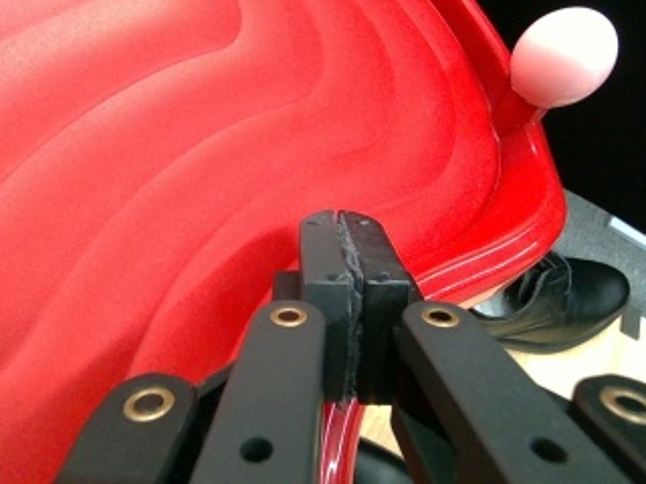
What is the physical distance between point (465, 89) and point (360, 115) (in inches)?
1.90

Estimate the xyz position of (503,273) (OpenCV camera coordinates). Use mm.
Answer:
(51, 9, 128)

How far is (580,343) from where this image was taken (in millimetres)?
513

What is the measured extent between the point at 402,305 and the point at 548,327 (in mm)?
442

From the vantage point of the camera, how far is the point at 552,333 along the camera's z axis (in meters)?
0.471

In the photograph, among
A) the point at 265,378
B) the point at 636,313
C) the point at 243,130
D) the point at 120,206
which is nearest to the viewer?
the point at 265,378

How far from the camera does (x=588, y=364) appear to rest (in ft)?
1.652

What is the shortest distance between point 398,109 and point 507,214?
5.3 centimetres

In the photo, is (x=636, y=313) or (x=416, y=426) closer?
(x=416, y=426)

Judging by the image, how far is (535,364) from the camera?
489 millimetres

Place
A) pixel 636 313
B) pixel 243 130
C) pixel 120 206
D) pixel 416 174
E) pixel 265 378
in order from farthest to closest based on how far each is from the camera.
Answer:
pixel 636 313
pixel 416 174
pixel 243 130
pixel 120 206
pixel 265 378

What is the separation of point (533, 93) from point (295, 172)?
88 mm

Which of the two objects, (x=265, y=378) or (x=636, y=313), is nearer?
(x=265, y=378)

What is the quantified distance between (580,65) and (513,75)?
0.020 meters

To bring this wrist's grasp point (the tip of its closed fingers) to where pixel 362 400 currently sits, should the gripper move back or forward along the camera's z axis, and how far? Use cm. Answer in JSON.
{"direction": "back", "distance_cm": 2.6}

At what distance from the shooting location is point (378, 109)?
15.7 centimetres

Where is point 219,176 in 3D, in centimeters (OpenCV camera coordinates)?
(-3.1, -1.9, 12.7)

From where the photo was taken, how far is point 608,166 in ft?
4.267

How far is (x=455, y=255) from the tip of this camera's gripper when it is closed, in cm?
3.4

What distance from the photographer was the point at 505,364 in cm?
6.4

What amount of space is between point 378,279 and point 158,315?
0.062 metres

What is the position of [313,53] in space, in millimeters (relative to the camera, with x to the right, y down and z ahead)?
(-3, -66, 153)

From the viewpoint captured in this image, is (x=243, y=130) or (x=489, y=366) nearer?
(x=489, y=366)

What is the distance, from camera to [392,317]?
8.1 cm

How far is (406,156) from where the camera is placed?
0.155m

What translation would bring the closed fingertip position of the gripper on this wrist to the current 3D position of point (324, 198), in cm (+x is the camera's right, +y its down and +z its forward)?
(-0.2, -1.6, 2.7)

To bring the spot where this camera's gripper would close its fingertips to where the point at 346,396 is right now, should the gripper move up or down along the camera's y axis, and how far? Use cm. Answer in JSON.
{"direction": "down", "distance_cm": 2.8}
